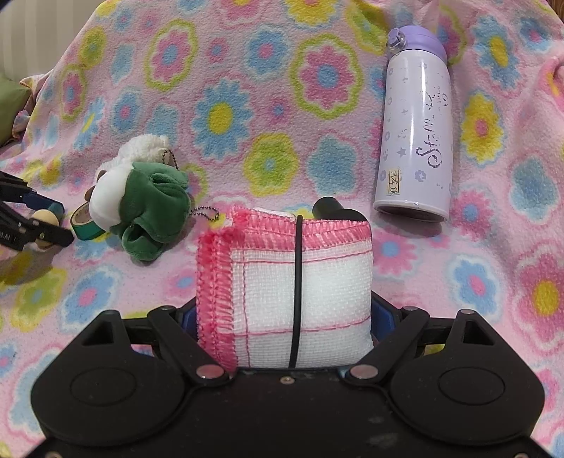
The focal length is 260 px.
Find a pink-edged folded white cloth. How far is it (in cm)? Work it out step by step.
Location: (285, 285)
Edges: (196, 289), (371, 289)
Size in pixels = 371 - 196 = 175 px
Actual size ≈ 6.8 cm
Depth = focal length · actual size / size in pixels = 260 · 6.8 / 175 = 10.1 cm
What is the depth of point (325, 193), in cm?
22.7
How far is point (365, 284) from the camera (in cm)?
10.0
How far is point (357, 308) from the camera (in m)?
0.098
